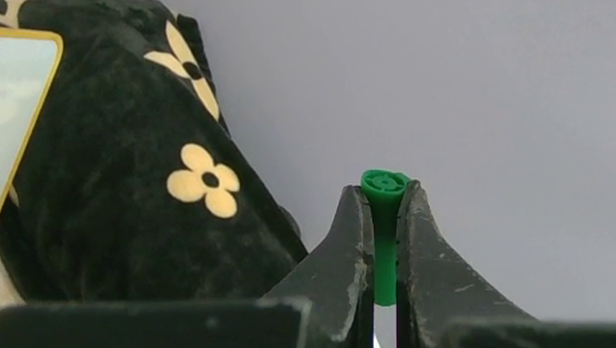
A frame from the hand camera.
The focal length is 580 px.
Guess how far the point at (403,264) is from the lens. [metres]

I'd say 0.100 m.

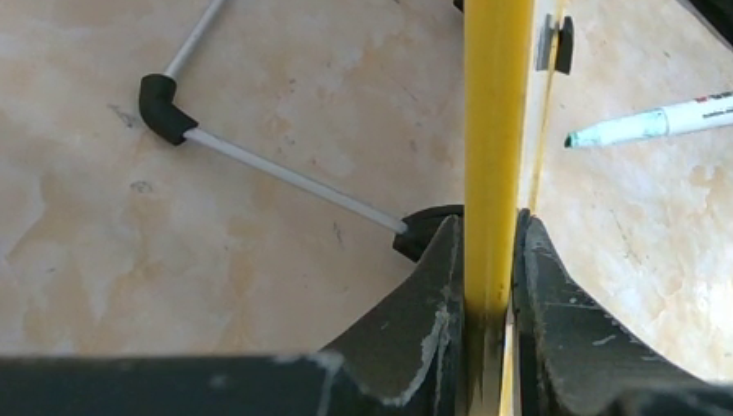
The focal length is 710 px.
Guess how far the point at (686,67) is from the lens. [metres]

I'd say 0.494 m.

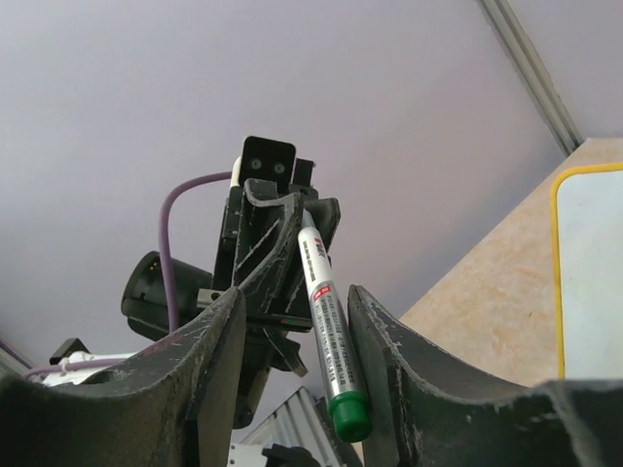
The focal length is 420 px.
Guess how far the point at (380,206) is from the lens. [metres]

I'd say 0.790 m.

